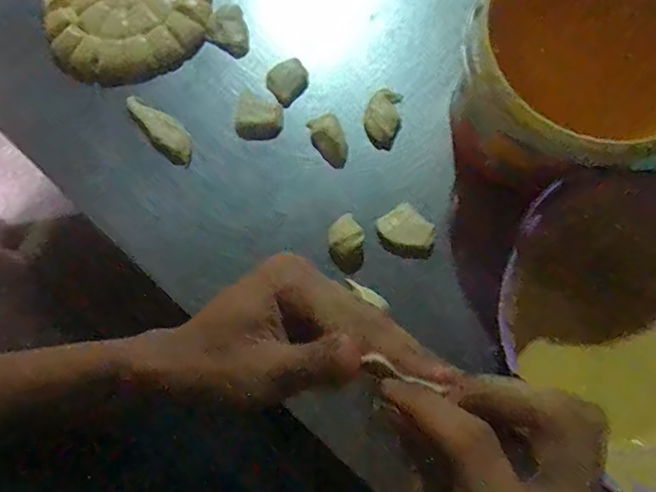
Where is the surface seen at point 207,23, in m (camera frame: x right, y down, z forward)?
(-0.151, -0.279, 0.599)

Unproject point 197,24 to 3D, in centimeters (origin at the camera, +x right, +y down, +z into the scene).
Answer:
(-16.4, -27.7, 59.7)

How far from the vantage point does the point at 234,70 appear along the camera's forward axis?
0.59 metres

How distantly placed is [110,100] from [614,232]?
1.977 ft

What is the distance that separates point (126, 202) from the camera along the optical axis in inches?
22.05

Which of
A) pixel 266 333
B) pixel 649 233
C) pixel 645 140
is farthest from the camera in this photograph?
pixel 649 233

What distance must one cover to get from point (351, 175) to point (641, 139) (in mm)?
294

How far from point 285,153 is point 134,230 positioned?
0.657 feet

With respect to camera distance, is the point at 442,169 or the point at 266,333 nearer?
the point at 266,333

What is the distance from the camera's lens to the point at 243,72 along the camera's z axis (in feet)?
1.94

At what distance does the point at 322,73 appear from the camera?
0.59 meters

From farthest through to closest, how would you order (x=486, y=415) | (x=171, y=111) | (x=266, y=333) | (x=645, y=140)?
(x=171, y=111) → (x=645, y=140) → (x=266, y=333) → (x=486, y=415)

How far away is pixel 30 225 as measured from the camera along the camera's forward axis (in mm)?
1356

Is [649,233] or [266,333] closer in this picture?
[266,333]

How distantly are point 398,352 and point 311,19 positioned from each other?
0.53 meters

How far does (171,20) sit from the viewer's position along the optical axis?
596 millimetres

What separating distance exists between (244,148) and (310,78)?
0.389 feet

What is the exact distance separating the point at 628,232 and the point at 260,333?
477 millimetres

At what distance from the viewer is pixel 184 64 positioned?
1.940ft

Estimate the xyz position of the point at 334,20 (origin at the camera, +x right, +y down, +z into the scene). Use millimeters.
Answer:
(9, -291, 615)

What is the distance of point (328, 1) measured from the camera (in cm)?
62.5

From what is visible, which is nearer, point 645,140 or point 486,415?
point 486,415

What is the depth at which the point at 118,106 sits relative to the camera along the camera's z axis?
0.57 m
